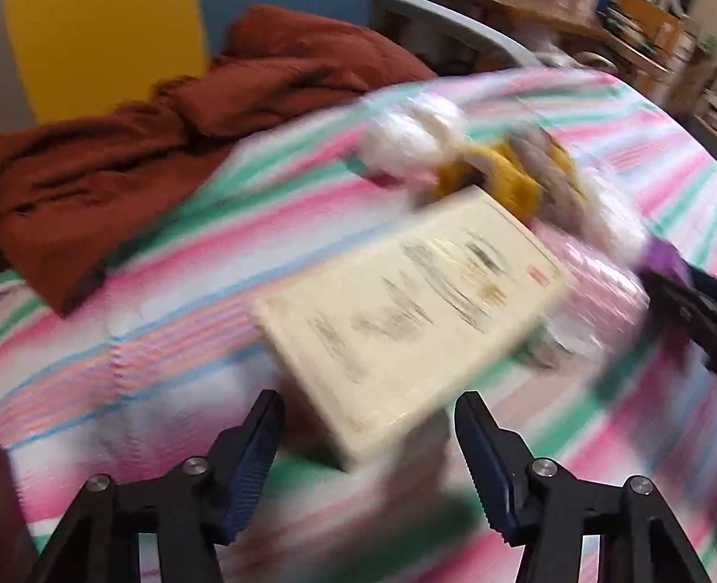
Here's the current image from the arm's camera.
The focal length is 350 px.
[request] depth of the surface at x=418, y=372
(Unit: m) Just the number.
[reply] 0.086
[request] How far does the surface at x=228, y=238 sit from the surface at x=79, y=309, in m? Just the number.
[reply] 0.092
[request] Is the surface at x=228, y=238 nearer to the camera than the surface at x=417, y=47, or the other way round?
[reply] surface at x=228, y=238
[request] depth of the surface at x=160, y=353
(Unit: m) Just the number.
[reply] 0.134
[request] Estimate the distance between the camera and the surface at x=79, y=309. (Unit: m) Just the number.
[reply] 0.142
